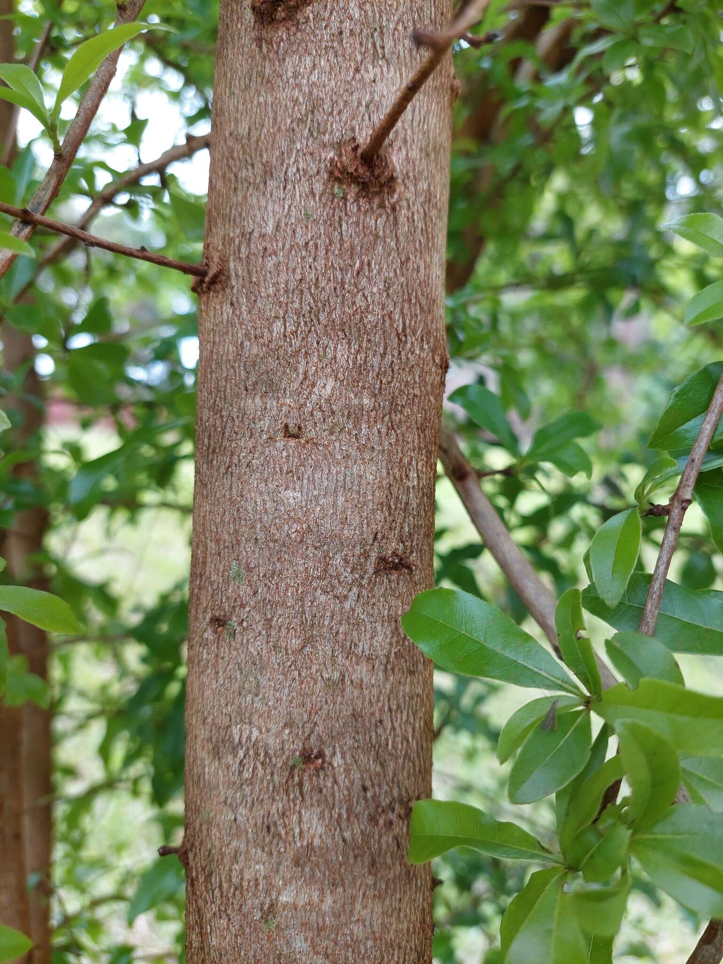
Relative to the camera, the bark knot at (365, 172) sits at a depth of 16.1 in.
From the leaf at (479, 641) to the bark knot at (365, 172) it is 6.2 in.
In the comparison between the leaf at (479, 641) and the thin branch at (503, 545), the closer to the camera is the leaf.
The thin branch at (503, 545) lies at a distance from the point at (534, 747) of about 4.8 in.
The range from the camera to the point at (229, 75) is 17.0 in.
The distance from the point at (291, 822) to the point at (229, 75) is 9.9 in.
